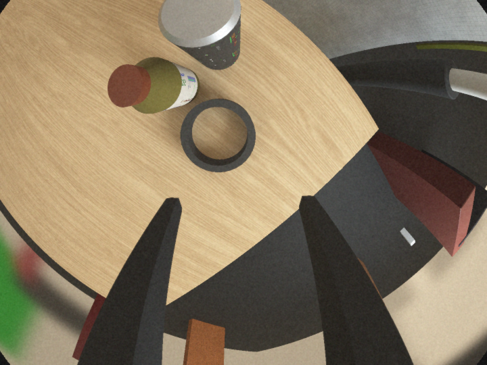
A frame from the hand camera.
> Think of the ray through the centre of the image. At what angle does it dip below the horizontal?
approx. 62°
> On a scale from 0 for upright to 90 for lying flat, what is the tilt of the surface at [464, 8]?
approx. 0°
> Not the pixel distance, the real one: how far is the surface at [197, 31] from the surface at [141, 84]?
approx. 4.8 cm
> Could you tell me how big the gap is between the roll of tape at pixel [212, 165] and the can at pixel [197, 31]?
approx. 3.8 cm
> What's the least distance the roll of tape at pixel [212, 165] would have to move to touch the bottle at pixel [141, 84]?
approx. 1.0 cm
